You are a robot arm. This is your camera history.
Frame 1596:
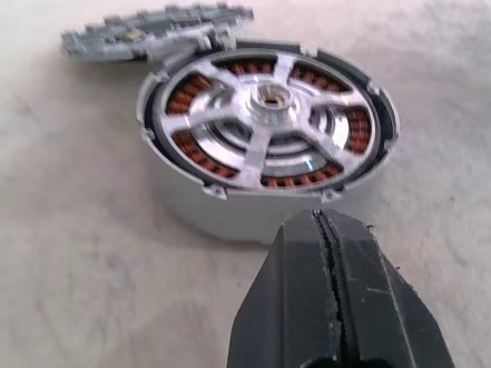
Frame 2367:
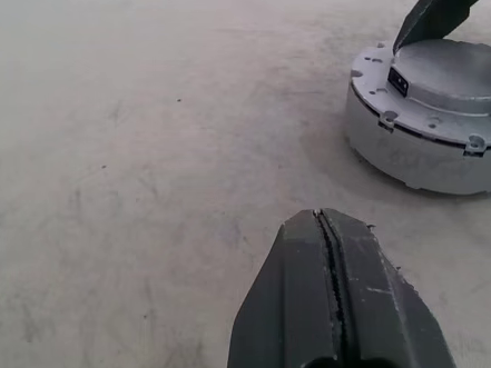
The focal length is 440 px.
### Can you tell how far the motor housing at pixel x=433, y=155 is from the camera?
Somewhere near 17.2 cm.

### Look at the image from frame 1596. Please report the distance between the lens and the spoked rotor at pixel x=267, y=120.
I'd estimate 15.8 cm.

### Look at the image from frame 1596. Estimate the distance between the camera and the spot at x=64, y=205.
About 16.1 cm from the camera.

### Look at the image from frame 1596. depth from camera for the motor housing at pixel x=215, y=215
Roughly 14.1 cm from the viewpoint.

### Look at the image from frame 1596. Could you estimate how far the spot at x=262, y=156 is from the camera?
About 14.9 cm.

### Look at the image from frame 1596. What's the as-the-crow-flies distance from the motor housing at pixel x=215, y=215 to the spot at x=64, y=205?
Straight line: 5.8 cm.

